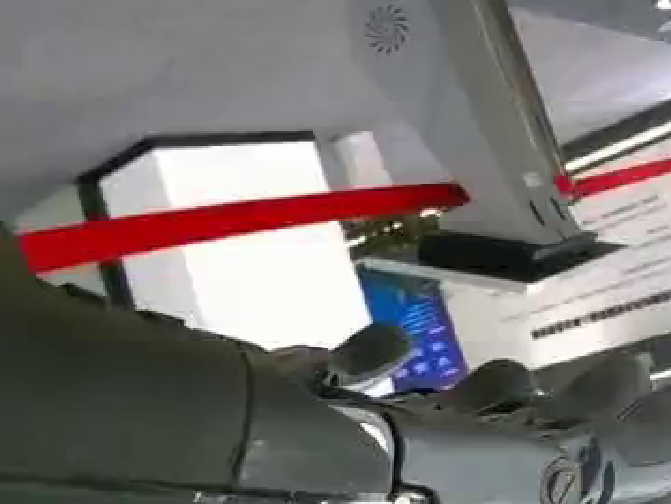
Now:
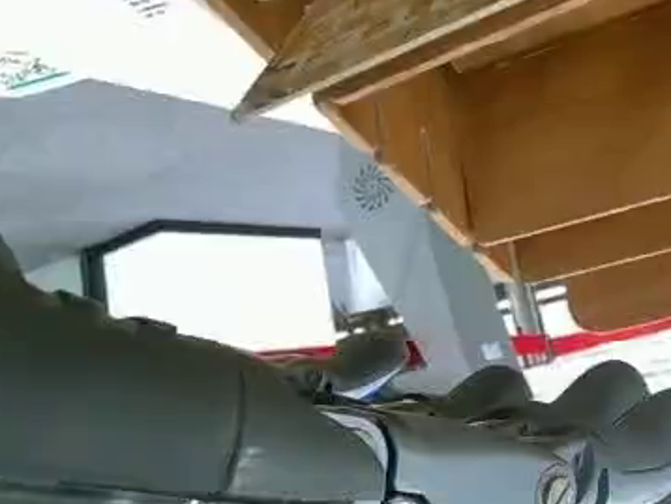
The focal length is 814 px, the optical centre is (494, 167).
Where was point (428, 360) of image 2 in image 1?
[469, 194]
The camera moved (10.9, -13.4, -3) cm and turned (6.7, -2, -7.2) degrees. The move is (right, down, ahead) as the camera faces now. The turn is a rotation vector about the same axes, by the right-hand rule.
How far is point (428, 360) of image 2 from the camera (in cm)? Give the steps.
Same point in image 1: (469, 194)
Lens distortion: small
Corrected for the turn = (469, 194) rotated by (-6.7, 2, 7.2) degrees = (488, 288)
Shift in y = 288 - 360 = -72 px
Pixels from centre = 288 - 167 = 121 px
Depth = (focal length * move down - pixels from centre * move ahead) / shift = (814 * (-13.4) - 121 * (-3)) / (-72) = (-10907.6 - (-363)) / (-72) = -10544.6 / (-72) = 146.5 cm
